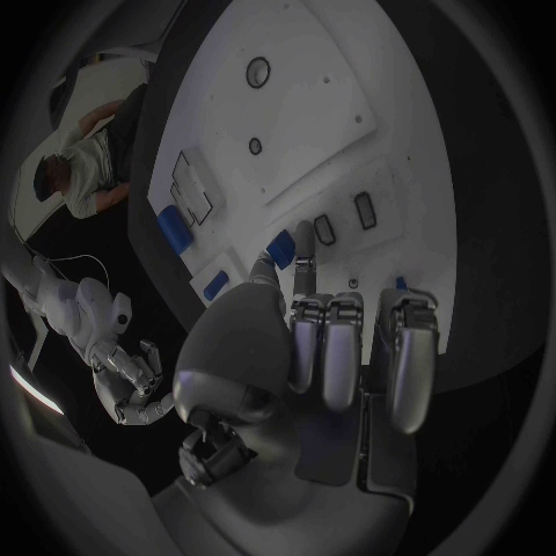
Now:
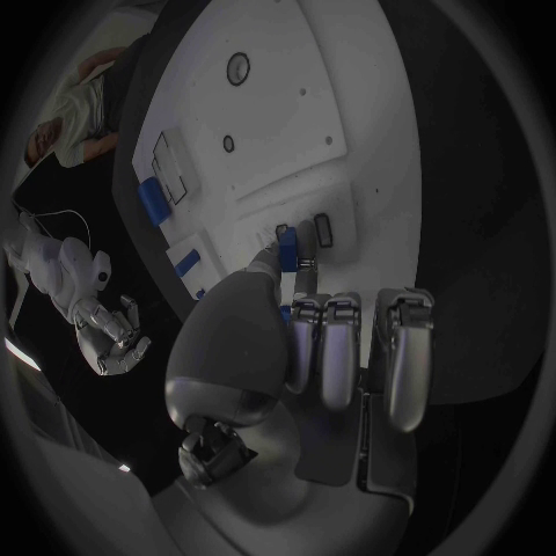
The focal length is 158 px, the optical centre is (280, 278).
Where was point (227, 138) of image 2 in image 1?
[253, 140]
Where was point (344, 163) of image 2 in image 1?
[374, 139]
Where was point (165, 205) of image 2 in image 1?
[186, 232]
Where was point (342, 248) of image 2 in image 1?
[386, 225]
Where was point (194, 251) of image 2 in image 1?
[221, 273]
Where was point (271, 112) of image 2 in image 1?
[297, 104]
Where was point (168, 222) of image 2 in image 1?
[190, 250]
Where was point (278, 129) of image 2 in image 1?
[306, 118]
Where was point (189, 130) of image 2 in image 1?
[208, 146]
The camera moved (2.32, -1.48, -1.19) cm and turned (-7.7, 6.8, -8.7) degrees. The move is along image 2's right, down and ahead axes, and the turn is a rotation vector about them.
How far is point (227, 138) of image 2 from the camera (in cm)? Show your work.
In image 1: (253, 140)
Lens distortion: too large to triangulate
Estimated depth ~ 10.3 cm
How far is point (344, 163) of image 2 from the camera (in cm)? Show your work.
In image 1: (374, 139)
Lens distortion: too large to triangulate
Estimated depth ~ 8.8 cm
